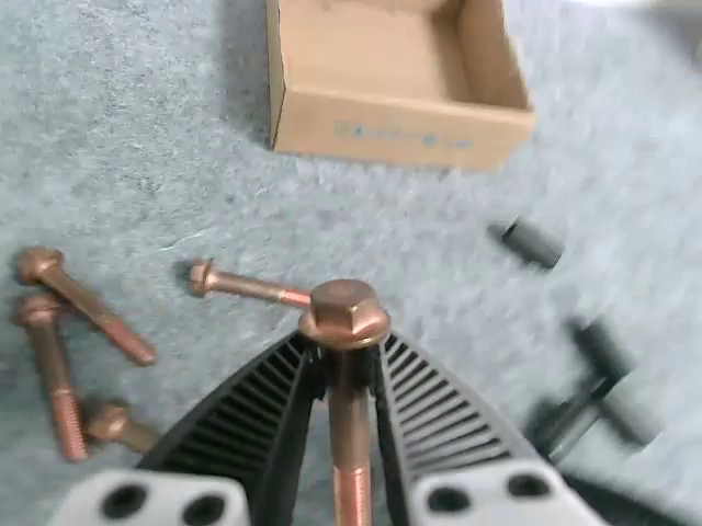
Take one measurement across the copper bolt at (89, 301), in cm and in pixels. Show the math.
Actual size: about 7.2 cm
Opposite edges: (23, 252), (153, 348)
Apparent size = sqrt((153 - 23)^2 + (348 - 252)^2) = 162 px
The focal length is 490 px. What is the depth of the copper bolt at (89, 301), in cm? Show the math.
Depth = focal length * actual size / apparent size = 490 * 7.2 / 162 = 21.8 cm
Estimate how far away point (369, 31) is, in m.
0.380
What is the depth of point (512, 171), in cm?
35.6
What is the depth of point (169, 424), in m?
0.218
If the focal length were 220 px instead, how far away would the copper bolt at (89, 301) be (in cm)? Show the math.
Depth = focal length * actual size / apparent size = 220 * 7.2 / 162 = 9.8 cm
